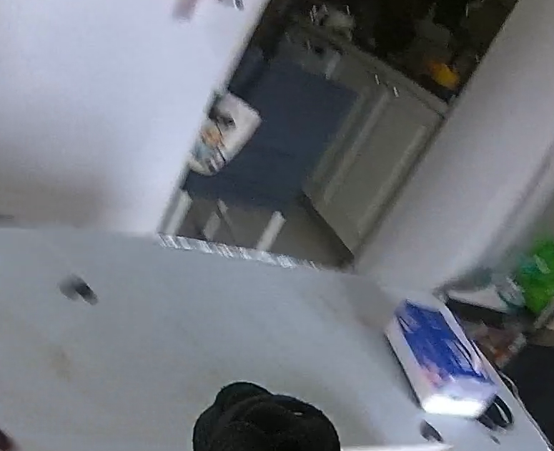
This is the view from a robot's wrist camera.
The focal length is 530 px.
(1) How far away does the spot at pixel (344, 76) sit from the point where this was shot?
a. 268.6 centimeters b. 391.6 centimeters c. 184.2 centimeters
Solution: a
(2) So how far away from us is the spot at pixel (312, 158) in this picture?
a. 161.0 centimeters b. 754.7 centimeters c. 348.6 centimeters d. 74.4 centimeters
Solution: a
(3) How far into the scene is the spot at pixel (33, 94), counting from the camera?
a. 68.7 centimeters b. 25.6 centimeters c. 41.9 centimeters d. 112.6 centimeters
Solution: d
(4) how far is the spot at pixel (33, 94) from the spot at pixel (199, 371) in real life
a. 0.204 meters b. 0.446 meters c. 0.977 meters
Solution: c
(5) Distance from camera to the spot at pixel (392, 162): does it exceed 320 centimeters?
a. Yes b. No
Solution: b
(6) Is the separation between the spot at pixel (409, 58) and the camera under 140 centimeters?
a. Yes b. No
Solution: b
